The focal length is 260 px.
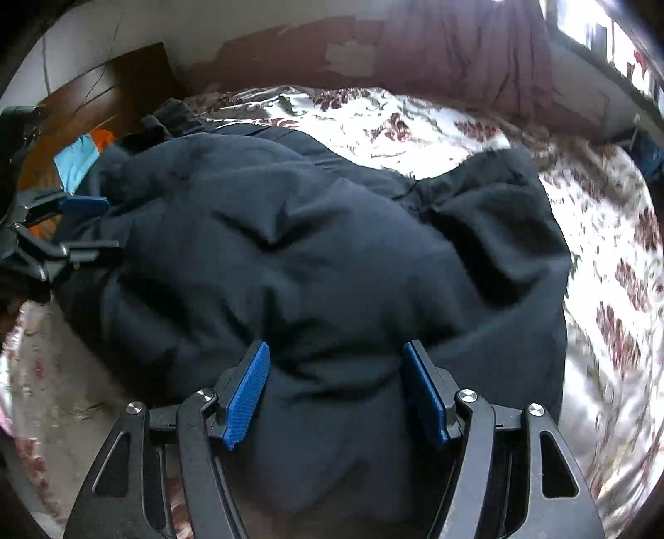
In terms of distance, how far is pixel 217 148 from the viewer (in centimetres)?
15.1

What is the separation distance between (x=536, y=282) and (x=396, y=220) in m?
0.089

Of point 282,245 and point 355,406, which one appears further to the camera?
point 282,245

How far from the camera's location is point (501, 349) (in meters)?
0.099

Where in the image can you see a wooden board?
(103, 100)

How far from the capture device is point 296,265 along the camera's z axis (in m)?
0.123

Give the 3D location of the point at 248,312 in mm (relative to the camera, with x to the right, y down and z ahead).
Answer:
(-41, 16, 113)

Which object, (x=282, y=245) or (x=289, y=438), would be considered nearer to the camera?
(x=289, y=438)

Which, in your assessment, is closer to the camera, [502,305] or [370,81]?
[502,305]

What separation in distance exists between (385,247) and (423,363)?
59 mm

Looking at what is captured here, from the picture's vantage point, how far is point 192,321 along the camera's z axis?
0.106 m

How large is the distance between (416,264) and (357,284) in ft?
0.102

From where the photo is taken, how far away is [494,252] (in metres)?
0.118

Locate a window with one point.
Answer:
(614, 46)

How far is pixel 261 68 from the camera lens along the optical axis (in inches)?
31.84

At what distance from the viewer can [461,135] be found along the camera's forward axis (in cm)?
51.4

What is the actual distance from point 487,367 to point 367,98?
2.357 ft

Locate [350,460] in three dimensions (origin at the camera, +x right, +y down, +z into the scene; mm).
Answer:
(5, 72, 82)

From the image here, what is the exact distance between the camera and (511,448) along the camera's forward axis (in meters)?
0.056
